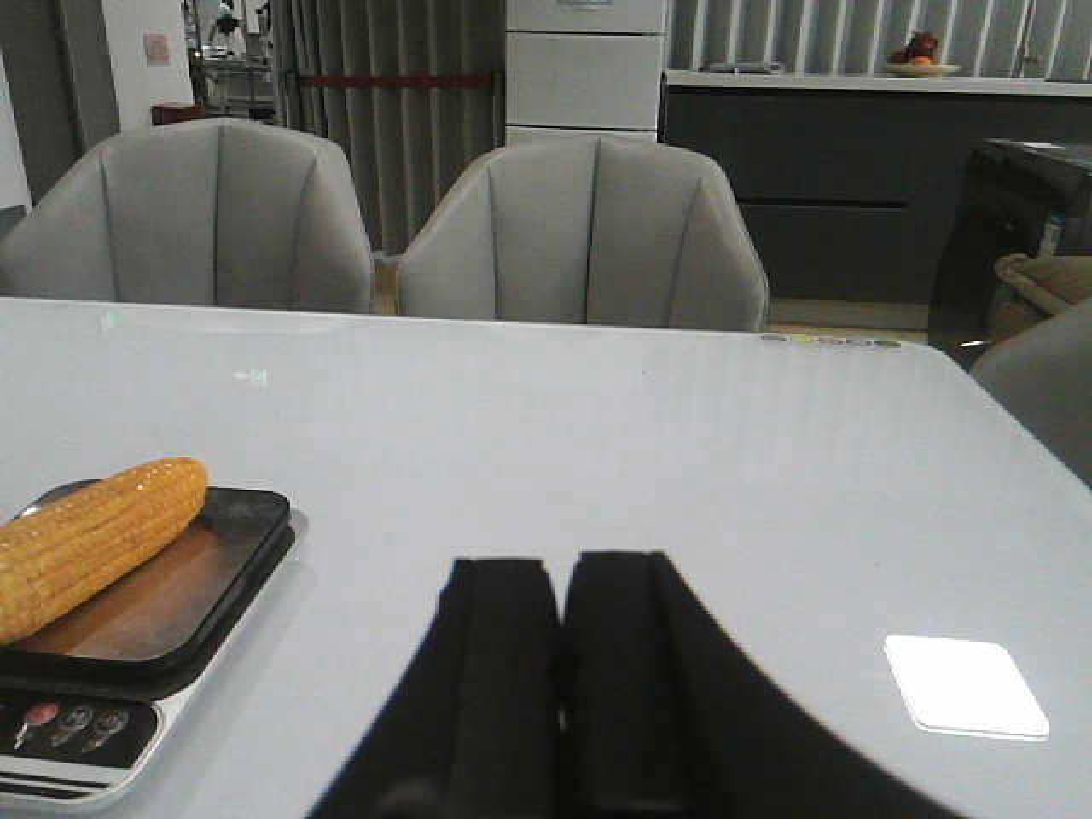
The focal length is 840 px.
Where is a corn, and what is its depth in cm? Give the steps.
Location: (62, 553)
Edge pixels: (67, 496), (116, 578)
Size in the image = √((116 − 67)² + (578 − 496)²) = 96 px
True size ≈ 4.3 cm
Distance from the camera = focal length × true size / size in the image = 840 × 4.3 / 96 = 37.6 cm
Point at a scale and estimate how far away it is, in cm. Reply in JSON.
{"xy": [96, 686], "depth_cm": 34.6}
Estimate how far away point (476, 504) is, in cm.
54.4
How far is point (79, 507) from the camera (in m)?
0.38
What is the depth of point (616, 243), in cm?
115.6
